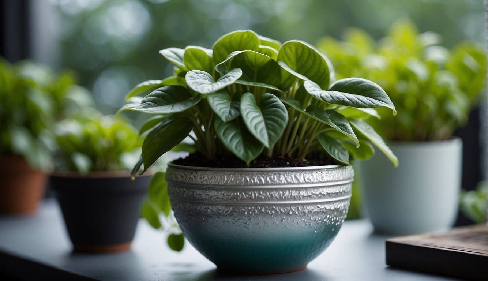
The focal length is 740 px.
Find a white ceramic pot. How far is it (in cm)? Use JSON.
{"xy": [413, 187], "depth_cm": 91.4}
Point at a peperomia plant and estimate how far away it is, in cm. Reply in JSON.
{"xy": [259, 102], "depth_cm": 67.4}
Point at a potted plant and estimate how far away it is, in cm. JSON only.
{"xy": [258, 147], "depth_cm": 64.3}
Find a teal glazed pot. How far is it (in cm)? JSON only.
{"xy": [259, 213], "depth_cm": 67.3}
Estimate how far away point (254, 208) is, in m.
0.673
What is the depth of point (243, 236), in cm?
68.1
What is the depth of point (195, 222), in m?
0.696
